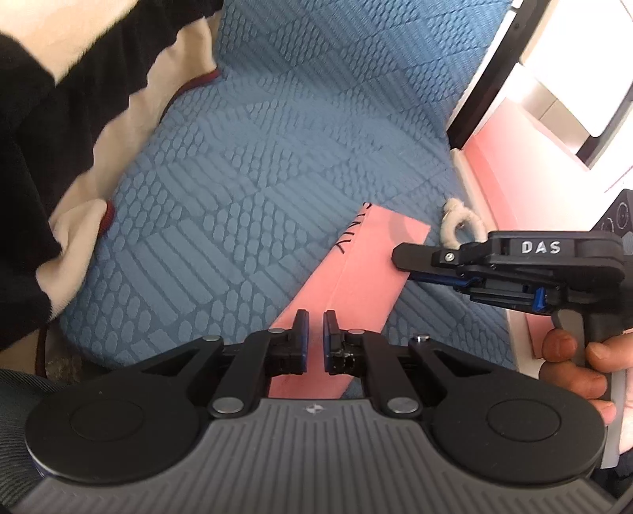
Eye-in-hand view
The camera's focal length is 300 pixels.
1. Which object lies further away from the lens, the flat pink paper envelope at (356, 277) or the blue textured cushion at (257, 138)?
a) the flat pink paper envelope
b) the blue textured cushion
b)
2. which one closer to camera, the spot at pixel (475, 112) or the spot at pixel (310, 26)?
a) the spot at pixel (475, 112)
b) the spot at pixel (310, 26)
b)
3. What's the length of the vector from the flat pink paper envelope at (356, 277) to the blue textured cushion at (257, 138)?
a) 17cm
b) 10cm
a)
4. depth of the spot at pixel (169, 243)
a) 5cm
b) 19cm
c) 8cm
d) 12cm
b)
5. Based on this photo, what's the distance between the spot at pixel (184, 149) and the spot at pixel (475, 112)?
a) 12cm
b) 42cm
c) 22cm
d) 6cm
b)
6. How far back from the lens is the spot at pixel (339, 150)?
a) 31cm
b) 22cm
a)
